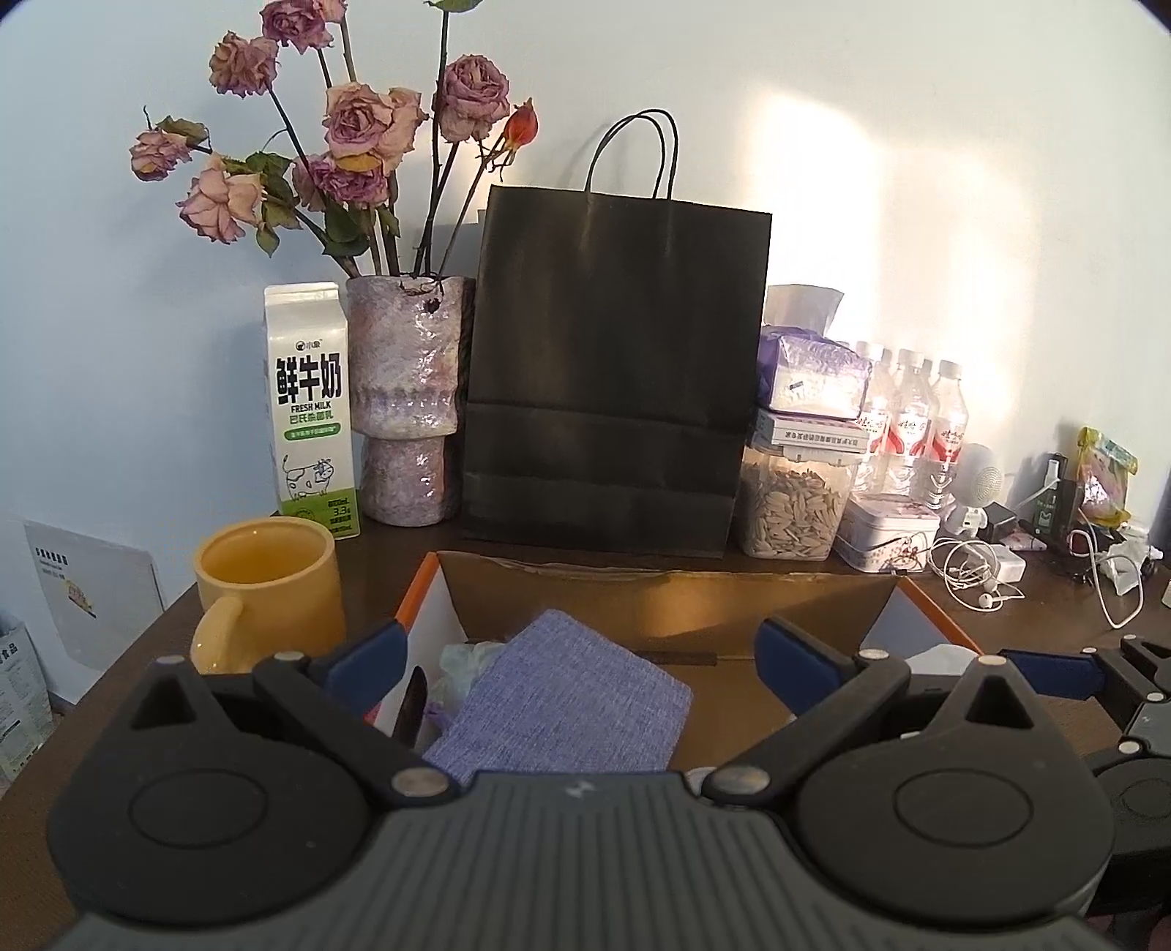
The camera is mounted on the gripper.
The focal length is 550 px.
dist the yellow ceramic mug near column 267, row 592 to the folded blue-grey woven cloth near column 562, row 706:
17 centimeters
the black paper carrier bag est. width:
24 centimeters
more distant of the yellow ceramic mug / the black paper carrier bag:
The black paper carrier bag
